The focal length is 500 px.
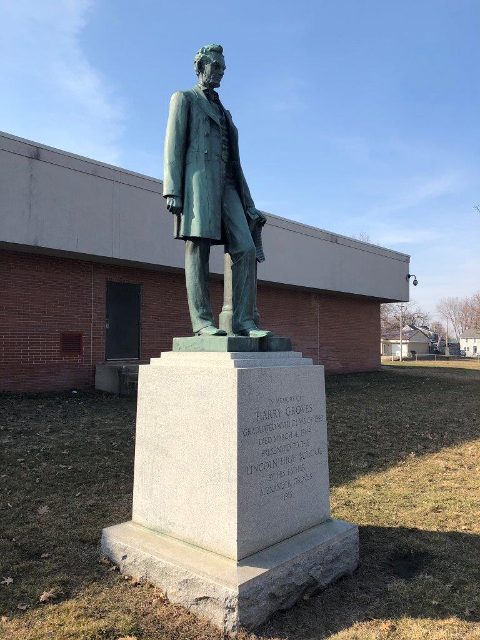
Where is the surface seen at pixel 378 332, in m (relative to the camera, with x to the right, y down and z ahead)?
(6.27, 0.58, 22.58)

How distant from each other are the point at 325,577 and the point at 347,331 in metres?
18.2

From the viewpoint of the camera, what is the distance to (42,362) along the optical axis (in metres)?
11.8

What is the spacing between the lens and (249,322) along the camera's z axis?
3.74 metres

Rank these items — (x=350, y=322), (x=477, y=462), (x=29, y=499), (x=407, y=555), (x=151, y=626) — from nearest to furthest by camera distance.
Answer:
(x=151, y=626)
(x=407, y=555)
(x=29, y=499)
(x=477, y=462)
(x=350, y=322)

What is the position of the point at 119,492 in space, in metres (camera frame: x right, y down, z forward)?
(-1.20, 1.72, 4.96)

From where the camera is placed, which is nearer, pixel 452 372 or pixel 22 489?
pixel 22 489

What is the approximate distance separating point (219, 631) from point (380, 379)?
16.6 metres

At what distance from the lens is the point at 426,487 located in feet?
17.3

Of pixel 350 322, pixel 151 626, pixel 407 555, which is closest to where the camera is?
pixel 151 626

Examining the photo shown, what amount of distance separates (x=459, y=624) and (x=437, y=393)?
1220 centimetres

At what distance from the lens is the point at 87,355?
12.7 meters

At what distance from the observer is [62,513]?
4.36 metres

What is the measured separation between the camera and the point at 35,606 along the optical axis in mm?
2896

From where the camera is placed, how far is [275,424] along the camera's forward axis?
3227 mm

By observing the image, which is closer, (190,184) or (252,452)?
(252,452)

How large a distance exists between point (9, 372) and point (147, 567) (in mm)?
9384

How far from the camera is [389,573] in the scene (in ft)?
11.3

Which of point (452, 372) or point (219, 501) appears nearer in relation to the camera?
point (219, 501)

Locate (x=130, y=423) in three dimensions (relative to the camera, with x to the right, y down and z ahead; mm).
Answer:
(-1816, 1722, 8305)

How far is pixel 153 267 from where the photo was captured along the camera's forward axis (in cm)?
1344

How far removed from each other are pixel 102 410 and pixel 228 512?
23.5 feet

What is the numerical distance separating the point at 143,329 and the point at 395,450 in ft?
28.0
